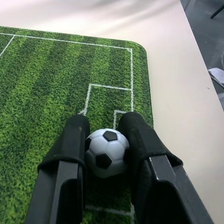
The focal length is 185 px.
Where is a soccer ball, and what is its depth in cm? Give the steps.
Location: (106, 153)
Opposite edges: (107, 128), (107, 177)
Apparent size = 177 − 128 = 49 px
Actual size ≈ 2.1 cm
Depth = focal length × actual size / apparent size = 185 × 2.1 / 49 = 7.9 cm
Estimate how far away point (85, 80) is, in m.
0.129
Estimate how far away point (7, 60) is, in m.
0.142
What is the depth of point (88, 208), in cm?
7.8
